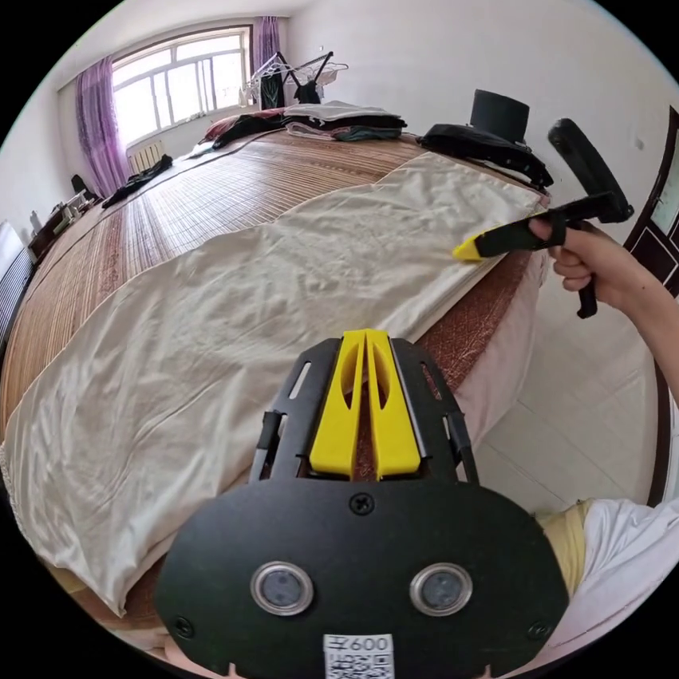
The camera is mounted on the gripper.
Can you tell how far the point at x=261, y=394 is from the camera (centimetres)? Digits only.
18.5
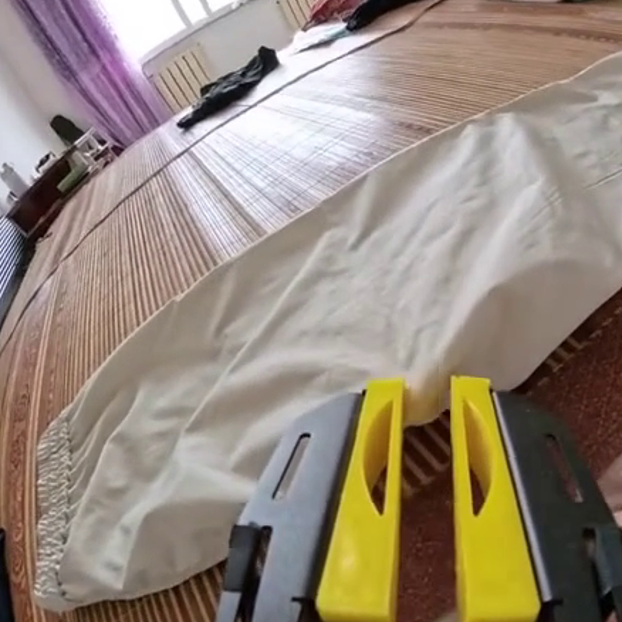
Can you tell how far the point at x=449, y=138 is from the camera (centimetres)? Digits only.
50.5
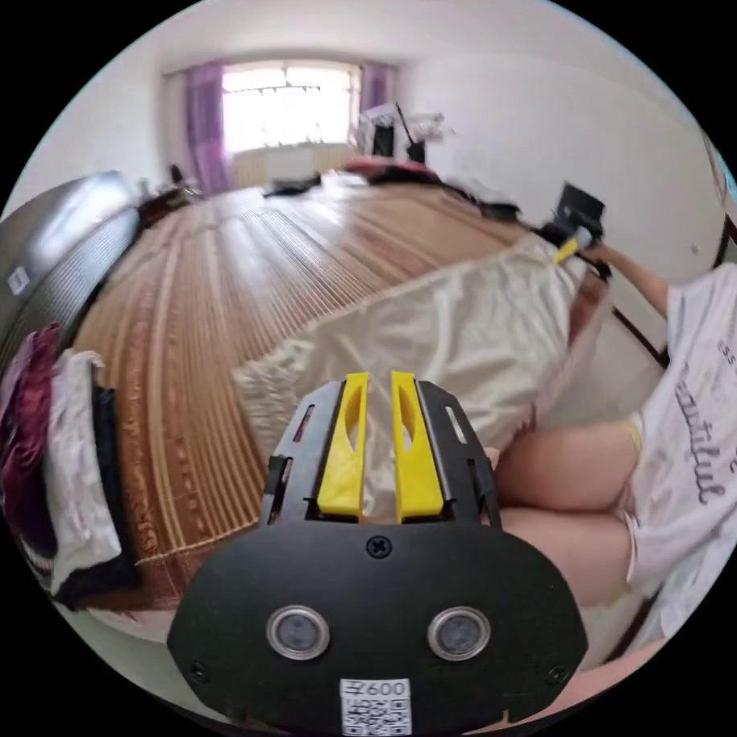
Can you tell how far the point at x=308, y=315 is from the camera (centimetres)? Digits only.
45.1
